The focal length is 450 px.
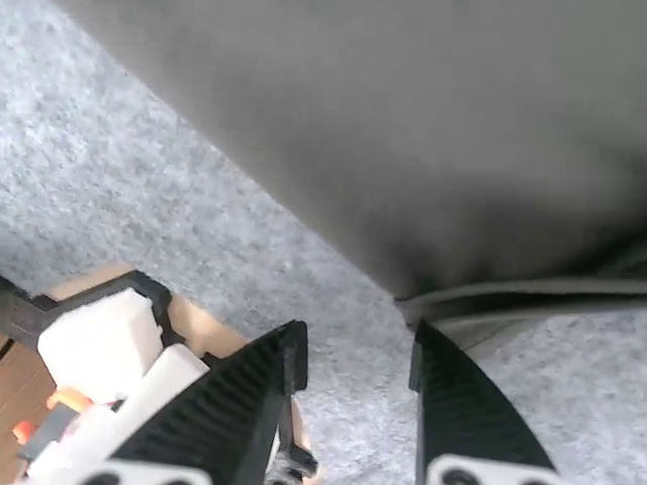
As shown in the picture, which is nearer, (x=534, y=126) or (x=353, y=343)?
(x=534, y=126)

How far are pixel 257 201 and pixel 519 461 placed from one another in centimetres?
9.5

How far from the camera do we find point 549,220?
11.6cm

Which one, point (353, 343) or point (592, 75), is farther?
point (353, 343)

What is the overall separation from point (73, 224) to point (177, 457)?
12.1 cm

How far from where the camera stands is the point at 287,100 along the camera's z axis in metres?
0.12

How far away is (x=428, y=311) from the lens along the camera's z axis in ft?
0.47

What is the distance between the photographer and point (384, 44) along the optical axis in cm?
10.2

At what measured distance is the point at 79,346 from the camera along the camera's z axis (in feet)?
0.52

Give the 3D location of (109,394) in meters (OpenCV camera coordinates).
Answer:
(-0.082, 0.056, 0.168)

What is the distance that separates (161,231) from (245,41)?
0.07m

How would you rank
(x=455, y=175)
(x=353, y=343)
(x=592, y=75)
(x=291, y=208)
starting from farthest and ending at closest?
1. (x=353, y=343)
2. (x=291, y=208)
3. (x=455, y=175)
4. (x=592, y=75)

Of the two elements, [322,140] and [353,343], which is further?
[353,343]

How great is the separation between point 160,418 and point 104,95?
0.09 m

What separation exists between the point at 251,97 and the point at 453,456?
0.09 meters

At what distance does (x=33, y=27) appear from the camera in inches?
4.82

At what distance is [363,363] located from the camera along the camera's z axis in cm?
17.0

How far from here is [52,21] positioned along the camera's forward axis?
0.12m

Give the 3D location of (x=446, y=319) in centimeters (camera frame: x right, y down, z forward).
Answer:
(3.5, 2.4, 14.2)

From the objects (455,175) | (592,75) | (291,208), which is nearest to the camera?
(592,75)

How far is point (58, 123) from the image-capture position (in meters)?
0.14

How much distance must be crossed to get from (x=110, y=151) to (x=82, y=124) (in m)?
0.01

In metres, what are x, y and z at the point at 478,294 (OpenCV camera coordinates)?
(0.043, 0.015, 0.134)
